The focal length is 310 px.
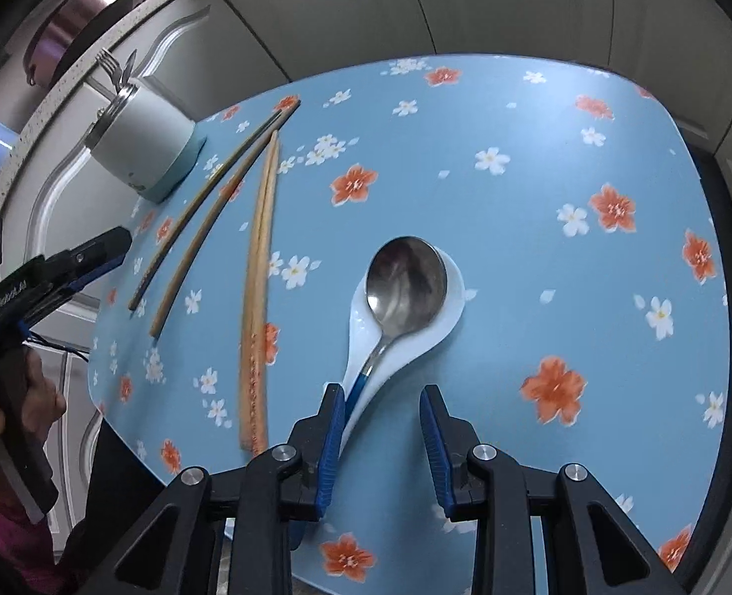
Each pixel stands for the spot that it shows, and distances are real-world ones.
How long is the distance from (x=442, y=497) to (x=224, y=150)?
32.4cm

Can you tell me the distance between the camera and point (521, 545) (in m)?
0.04

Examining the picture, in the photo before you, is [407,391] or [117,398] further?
[117,398]

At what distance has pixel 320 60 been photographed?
2.285 feet

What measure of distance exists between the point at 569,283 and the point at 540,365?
4.1cm

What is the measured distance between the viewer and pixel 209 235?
221mm

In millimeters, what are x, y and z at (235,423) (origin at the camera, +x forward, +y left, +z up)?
(159, 78, -73)

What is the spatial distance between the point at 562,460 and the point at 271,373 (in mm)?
152

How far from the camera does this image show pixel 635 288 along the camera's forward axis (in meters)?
0.10

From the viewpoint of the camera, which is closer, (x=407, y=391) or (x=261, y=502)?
(x=261, y=502)

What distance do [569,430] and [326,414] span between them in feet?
0.33

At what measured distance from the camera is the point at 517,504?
0.173ft

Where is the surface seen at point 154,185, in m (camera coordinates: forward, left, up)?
(0.260, 0.230, 0.126)

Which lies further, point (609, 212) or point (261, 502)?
point (609, 212)

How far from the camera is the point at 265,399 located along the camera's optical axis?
15.6 cm

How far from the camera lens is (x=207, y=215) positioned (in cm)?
22.4

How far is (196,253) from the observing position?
0.22m
